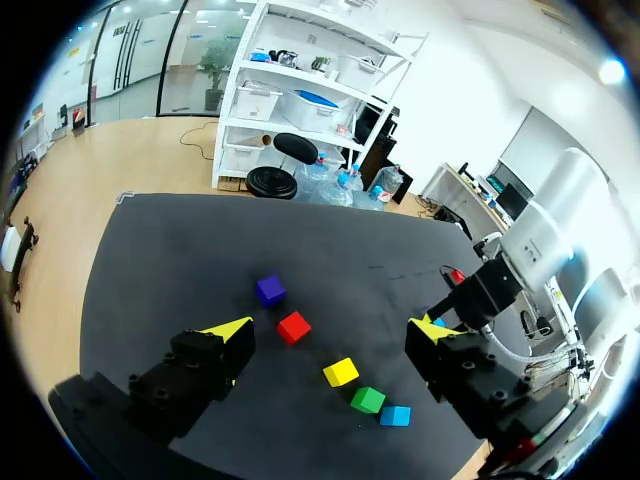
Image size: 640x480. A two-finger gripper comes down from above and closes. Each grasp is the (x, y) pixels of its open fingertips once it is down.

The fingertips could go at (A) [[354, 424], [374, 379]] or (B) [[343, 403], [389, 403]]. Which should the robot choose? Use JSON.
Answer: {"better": "A", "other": "blocked"}

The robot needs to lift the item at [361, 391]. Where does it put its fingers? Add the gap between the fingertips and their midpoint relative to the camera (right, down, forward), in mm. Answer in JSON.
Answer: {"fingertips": [[361, 419], [369, 383]], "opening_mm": 57, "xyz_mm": [49, 215, 228]}

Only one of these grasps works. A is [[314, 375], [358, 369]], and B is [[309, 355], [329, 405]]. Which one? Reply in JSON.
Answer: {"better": "A", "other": "slips"}

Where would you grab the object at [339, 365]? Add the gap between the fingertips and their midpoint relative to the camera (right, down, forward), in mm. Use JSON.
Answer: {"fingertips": [[326, 350], [348, 396]], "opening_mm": 74, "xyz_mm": [10, 174, 245]}

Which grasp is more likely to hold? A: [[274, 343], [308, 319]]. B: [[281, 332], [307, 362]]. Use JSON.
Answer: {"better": "A", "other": "finger_hits_object"}

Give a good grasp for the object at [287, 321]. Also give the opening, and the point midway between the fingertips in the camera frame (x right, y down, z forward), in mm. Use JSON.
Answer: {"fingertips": [[279, 316], [305, 345]], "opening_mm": 53, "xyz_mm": [-51, 117, 264]}

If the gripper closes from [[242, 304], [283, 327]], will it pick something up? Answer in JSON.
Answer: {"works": false, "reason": "misses"}

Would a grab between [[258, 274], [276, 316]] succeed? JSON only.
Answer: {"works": true}

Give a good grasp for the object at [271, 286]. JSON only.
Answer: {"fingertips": [[251, 282], [290, 304]]}

